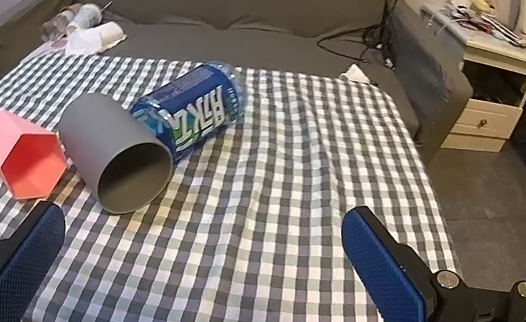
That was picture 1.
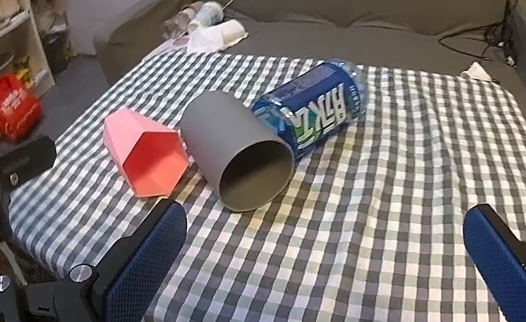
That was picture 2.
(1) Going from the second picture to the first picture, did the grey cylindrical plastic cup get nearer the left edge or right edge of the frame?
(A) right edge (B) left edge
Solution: B
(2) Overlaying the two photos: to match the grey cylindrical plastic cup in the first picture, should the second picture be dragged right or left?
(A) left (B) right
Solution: A
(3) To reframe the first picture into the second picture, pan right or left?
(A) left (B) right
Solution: A
